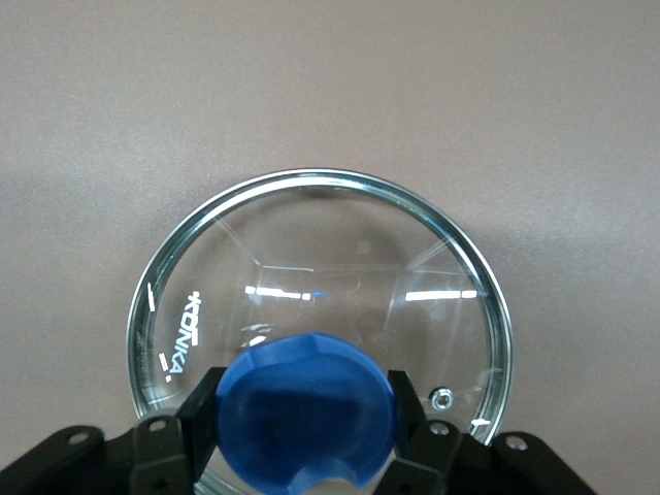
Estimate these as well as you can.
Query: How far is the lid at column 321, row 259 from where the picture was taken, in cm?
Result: The lid at column 321, row 259 sits about 20.4 centimetres away.
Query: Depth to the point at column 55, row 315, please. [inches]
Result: I'd say 8.0 inches.
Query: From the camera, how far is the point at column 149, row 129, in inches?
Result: Roughly 7.9 inches from the viewpoint.
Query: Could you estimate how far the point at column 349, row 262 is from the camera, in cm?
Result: Around 20.5 centimetres.
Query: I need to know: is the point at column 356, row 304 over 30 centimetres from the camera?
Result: no
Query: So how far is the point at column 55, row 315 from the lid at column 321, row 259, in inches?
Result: approx 5.5 inches
